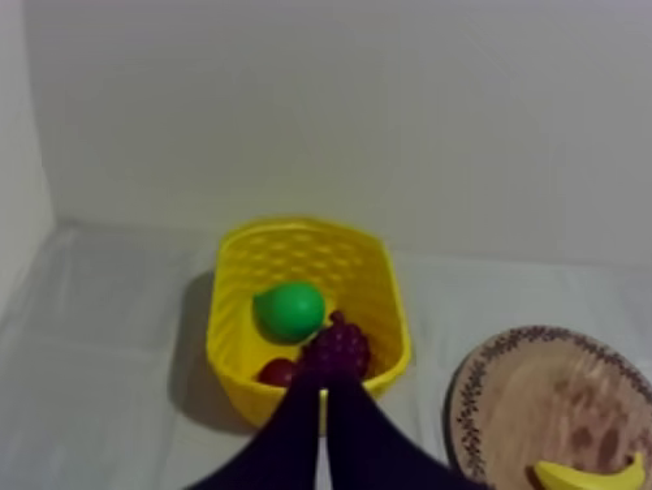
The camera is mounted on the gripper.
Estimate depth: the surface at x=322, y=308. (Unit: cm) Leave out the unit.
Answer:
55.7
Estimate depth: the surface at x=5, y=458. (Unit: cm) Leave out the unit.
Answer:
40.9
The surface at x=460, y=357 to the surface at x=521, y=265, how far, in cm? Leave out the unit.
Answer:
21.9
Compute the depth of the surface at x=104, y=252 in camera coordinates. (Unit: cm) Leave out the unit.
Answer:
64.6
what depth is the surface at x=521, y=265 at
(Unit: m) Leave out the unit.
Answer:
0.722
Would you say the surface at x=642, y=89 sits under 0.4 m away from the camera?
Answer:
no
